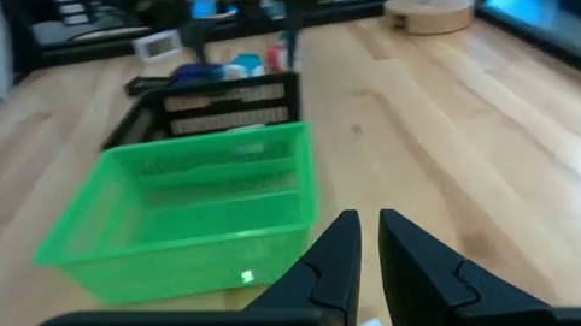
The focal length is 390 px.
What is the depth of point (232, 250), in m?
0.211
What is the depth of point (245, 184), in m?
0.313
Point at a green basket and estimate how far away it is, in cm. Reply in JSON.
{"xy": [185, 211], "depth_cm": 31.1}
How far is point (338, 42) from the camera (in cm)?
61.3
